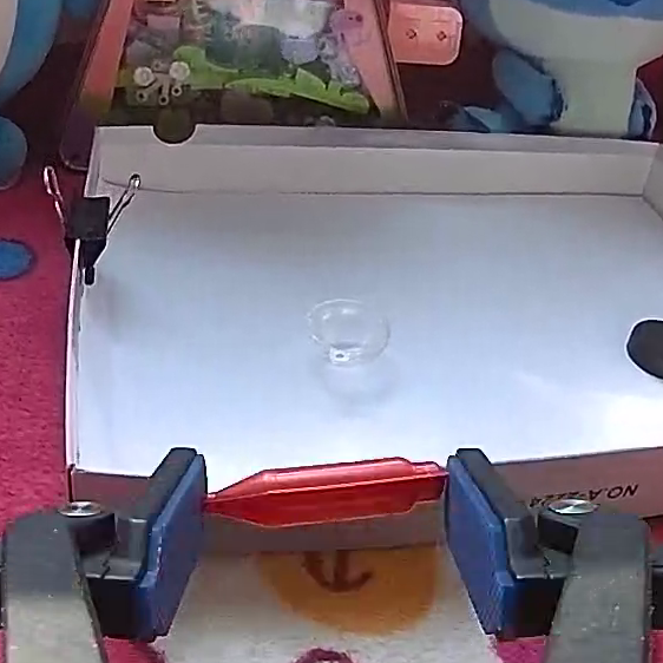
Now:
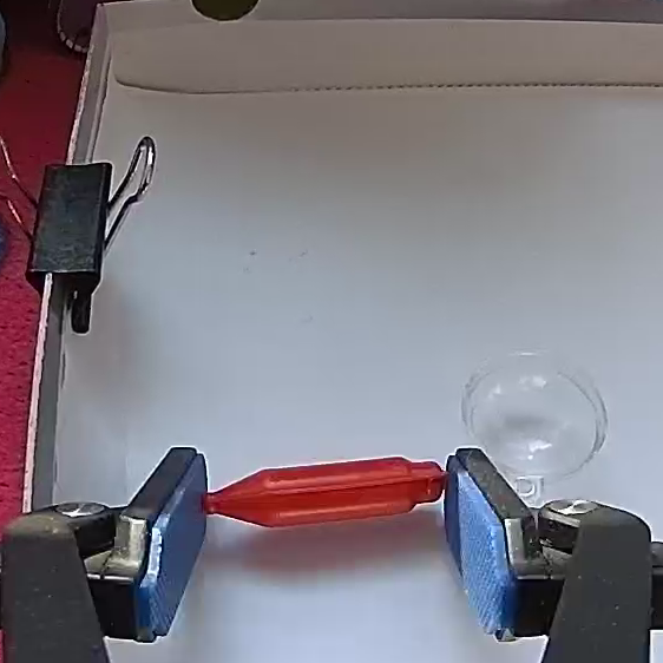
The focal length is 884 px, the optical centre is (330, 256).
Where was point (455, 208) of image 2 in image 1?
[314, 250]
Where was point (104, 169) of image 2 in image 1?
[105, 199]
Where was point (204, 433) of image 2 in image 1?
[159, 341]
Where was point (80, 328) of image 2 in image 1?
[90, 281]
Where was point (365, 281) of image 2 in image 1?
[256, 281]
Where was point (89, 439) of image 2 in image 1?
[93, 334]
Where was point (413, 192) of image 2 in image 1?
[288, 242]
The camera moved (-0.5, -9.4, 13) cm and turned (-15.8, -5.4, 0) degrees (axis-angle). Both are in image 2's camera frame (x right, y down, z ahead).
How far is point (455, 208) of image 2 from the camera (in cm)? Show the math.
Match in image 1: (314, 250)
Lens distortion: small
Without the rotation = (314, 250) rotated by (15.8, 5.4, 0) degrees = (399, -1)
Parallax in y = -1 − 208 = -209 px
Pixels from centre = -1 − 256 = -257 px
Depth = (focal length × move down − pixels from centre × move ahead) ÷ parallax = (884 × (-9.4) − (-257) × 13) ÷ (-209) = (-8309.6 − (-3341)) ÷ (-209) = -4968.6 ÷ (-209) = 23.8 cm
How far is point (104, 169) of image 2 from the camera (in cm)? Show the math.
Match in image 1: (105, 199)
Lens distortion: small
Without the rotation = (105, 199) rotated by (15.8, 5.4, 0) degrees = (182, -53)
Parallax in y = -53 − 169 = -222 px
Pixels from centre = -53 − 256 = -309 px
Depth = (focal length × move down − pixels from centre × move ahead) ÷ parallax = (884 × (-9.4) − (-309) × 13) ÷ (-222) = (-8309.6 − (-4017)) ÷ (-222) = -4292.6 ÷ (-222) = 19.3 cm
